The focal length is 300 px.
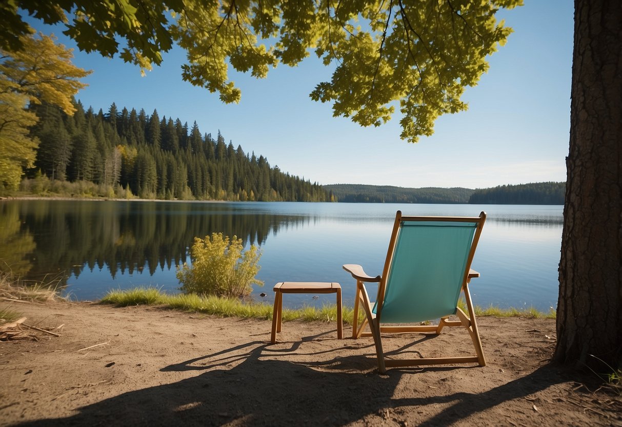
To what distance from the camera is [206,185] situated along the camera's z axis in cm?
7331

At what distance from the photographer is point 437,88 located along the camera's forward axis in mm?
4648

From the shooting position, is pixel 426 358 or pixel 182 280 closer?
pixel 426 358

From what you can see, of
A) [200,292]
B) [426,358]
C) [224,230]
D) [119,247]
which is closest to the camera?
[426,358]

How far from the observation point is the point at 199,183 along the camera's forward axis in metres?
71.2

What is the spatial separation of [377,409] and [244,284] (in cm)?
516

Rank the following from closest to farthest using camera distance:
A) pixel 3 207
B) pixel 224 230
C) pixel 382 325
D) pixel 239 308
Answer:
pixel 382 325
pixel 239 308
pixel 224 230
pixel 3 207

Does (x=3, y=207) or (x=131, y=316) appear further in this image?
(x=3, y=207)

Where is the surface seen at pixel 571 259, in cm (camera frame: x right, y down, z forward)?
(188, 33, 216)

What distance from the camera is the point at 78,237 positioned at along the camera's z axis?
13297 mm

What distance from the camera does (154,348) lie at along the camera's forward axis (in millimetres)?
2678

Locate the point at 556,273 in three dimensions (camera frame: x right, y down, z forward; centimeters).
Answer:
(816, 199, 998)

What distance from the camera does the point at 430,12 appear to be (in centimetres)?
382

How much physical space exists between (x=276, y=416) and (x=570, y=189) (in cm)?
254

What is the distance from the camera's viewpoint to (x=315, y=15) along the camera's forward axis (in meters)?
4.17

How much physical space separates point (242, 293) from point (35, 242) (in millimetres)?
9922

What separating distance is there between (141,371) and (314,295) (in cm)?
513

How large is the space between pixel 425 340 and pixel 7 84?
14.3m

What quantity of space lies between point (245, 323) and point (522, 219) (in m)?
37.1

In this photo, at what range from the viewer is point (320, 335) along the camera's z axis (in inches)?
128

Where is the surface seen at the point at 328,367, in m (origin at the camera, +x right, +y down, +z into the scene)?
(0.14, 1.21, 2.35)

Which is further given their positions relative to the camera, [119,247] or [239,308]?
[119,247]

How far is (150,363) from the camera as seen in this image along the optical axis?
7.43 ft
